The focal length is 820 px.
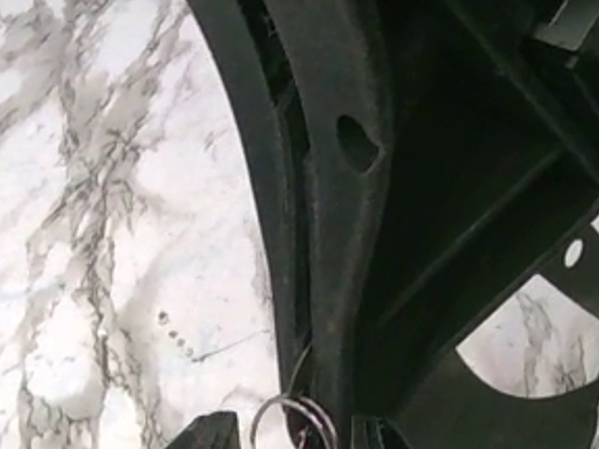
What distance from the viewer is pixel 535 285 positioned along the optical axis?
40.0cm

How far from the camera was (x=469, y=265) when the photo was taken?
0.548 ft

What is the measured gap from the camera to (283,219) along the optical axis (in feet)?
0.497

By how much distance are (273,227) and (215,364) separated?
0.283 metres

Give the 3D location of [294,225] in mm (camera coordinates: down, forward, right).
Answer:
(1, 150, -1)

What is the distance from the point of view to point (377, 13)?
0.359ft

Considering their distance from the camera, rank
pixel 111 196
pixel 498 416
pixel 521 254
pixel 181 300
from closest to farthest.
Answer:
1. pixel 521 254
2. pixel 498 416
3. pixel 181 300
4. pixel 111 196

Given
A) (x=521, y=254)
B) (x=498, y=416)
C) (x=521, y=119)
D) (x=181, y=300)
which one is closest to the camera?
(x=521, y=119)

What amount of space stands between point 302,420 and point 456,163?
0.203 ft

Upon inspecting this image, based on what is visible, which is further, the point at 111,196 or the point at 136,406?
the point at 111,196

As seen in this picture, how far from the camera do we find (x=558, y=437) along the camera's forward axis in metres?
0.235

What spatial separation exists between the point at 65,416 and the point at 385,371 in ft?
1.029

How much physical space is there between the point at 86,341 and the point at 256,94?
347 mm

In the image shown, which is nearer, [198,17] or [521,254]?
[198,17]

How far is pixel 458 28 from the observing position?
0.119 m

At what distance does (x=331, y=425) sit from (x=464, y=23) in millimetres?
86

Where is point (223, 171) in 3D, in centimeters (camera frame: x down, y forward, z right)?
(-3.0, 49.9, -4.5)

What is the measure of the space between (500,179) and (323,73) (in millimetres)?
48

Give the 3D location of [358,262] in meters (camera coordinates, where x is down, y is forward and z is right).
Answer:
(0.007, 0.140, 0.010)

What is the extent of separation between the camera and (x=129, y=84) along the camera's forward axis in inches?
22.26

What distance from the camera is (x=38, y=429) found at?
0.435m

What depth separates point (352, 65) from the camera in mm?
113

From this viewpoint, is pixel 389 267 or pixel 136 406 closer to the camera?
pixel 389 267
